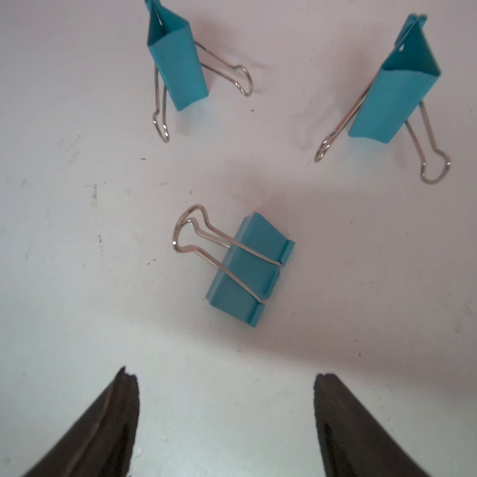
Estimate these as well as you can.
The gripper lines up with the teal clip at (x=171, y=42) by moving to the left.
In image terms, the vertical direction the blue clip at (x=258, y=254) must move to reach the teal clip at (x=171, y=42) is up.
Horizontal move in the image needed to bring the teal clip at (x=171, y=42) to the blue clip at (x=258, y=254): right.
